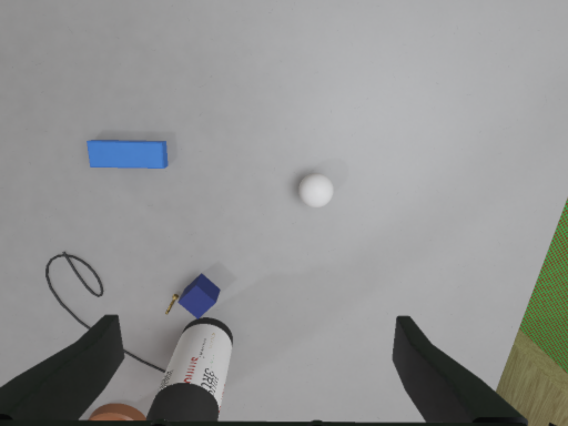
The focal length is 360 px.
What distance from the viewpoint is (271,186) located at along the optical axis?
16.64 inches

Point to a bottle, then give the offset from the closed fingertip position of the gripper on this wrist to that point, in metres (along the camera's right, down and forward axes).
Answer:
[195,374], offset (-0.083, 0.124, 0.244)

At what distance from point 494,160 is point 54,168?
512mm

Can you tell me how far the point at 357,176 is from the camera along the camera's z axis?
420mm

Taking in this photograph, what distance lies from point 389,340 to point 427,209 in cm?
18.8

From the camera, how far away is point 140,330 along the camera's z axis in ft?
1.56

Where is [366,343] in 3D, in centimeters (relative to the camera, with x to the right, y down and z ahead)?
(11.3, 17.8, 48.7)

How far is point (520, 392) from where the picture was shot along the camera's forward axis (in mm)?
1352

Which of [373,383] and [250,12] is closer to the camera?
[250,12]

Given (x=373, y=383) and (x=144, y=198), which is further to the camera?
(x=373, y=383)

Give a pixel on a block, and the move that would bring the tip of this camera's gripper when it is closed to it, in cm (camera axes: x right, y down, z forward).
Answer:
[128,153], offset (-16.2, -11.1, 26.1)

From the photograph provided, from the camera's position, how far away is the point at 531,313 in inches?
61.64

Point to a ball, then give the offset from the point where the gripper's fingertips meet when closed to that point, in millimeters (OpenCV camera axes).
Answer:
[315,190], offset (44, -70, 254)

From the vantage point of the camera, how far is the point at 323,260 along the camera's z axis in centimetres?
45.1

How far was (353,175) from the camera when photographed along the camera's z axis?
420 millimetres

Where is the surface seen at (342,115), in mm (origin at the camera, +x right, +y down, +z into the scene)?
(65, -109, 400)

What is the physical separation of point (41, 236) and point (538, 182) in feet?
1.99

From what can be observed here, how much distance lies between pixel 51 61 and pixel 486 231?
0.54 meters

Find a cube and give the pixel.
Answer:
(199,296)

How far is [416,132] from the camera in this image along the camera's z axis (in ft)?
1.33

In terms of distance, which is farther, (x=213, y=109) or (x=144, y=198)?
(x=144, y=198)

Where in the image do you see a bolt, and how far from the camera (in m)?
(174,297), 0.455 m
